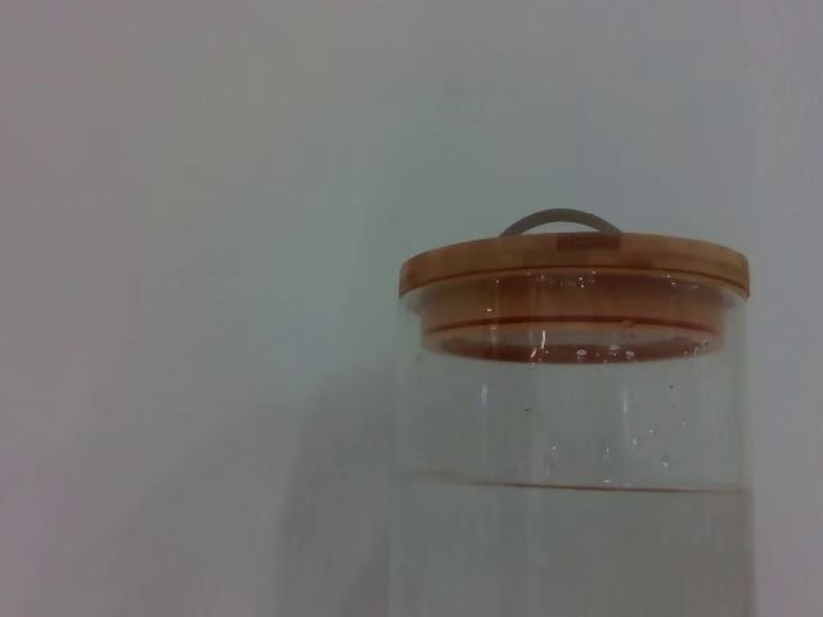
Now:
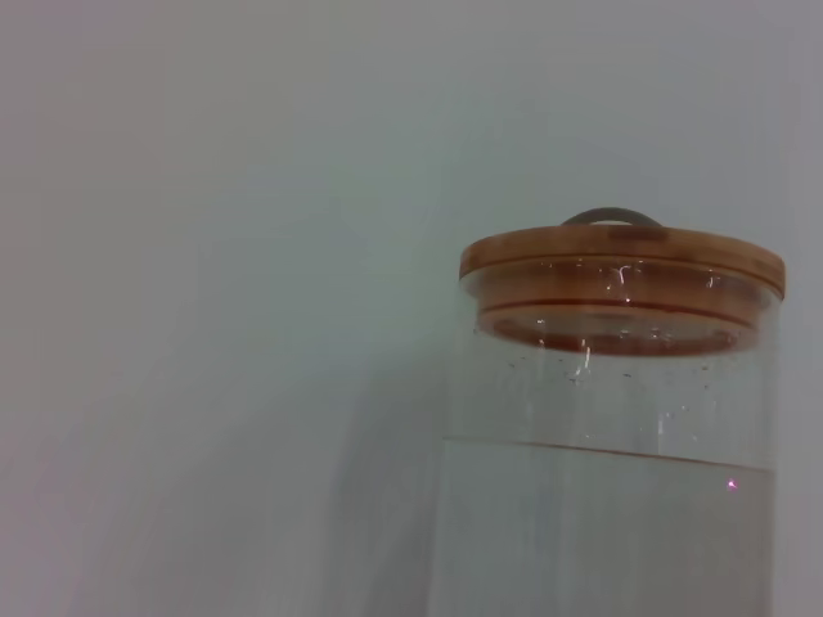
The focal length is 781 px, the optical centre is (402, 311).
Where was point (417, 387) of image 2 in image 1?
[365, 415]
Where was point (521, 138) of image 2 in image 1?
[458, 140]
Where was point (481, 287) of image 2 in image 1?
[423, 306]
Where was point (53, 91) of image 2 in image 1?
out of view
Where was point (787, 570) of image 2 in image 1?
[766, 575]
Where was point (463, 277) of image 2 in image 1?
[403, 295]
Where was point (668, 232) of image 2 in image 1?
[620, 237]
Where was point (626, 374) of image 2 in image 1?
[587, 392]
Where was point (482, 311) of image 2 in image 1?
[427, 332]
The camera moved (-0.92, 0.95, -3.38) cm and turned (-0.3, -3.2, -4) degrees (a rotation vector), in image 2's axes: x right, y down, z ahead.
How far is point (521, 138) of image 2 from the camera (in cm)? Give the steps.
Same point in image 1: (458, 140)
Lens distortion: small
With the camera's turn undone = (458, 140) rotated by (0.3, 3.2, 4) degrees = (514, 141)
Disparity in x = 514 - 521 = -7 px, too small to triangulate
Depth by eye ≈ 50.0 cm
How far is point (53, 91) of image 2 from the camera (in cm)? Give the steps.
Same point in image 1: out of view, so can't triangulate
Depth by eye ≈ 47.1 cm
